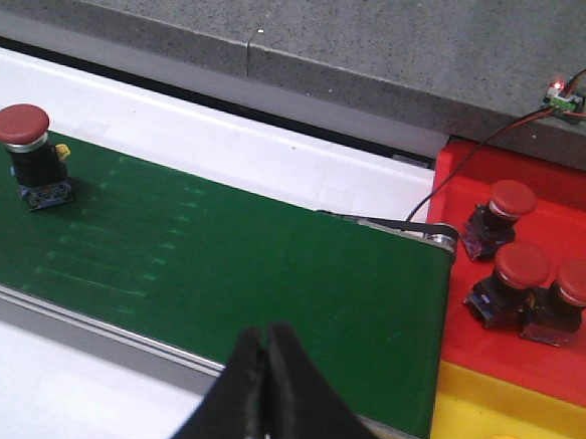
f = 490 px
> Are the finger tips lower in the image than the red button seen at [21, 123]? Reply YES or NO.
YES
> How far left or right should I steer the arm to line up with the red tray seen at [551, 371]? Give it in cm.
right by 22.6
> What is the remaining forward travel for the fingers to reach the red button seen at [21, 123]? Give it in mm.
238
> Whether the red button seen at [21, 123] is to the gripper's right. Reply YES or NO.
NO
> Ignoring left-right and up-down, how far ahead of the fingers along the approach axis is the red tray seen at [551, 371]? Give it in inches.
9.3
